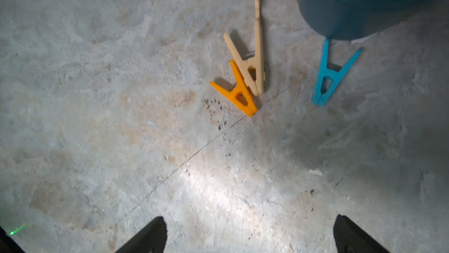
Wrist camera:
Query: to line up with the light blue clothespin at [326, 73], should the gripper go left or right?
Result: Right
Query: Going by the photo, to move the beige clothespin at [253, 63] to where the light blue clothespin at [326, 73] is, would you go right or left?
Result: Right
